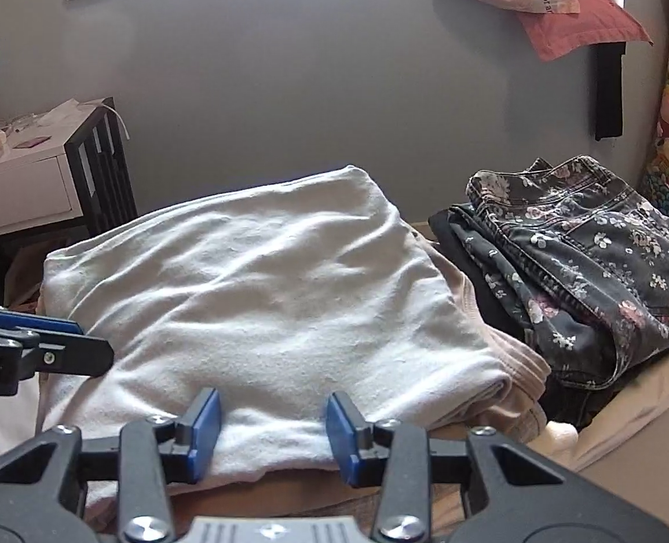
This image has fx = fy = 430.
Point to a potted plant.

I can't spot any potted plant.

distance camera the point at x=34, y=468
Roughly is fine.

6cm.

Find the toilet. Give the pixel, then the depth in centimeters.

I can't find the toilet in this picture.

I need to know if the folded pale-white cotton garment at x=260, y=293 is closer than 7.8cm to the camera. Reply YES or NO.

NO.

